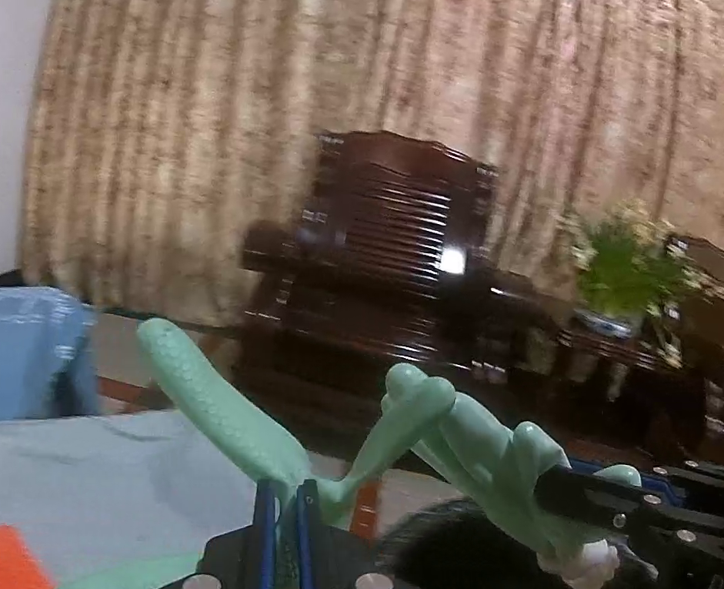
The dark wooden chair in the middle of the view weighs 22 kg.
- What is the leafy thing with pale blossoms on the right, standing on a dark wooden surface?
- Plant
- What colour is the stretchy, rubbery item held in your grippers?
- It is light green.
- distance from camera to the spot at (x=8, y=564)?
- 0.7 feet.
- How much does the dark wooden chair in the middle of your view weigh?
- The chair weighs 22 kg.
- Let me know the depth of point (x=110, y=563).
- 0.9 feet.
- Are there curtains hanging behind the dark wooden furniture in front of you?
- Yes, there are curtains hanging behind the furniture.
